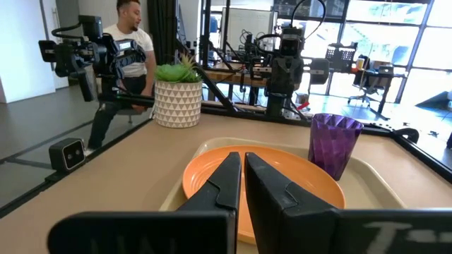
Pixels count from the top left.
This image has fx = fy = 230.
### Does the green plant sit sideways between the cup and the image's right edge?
No

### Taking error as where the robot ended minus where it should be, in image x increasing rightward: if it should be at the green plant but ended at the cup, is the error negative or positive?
Positive

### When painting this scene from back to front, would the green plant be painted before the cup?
Yes

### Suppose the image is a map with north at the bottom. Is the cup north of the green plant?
Yes

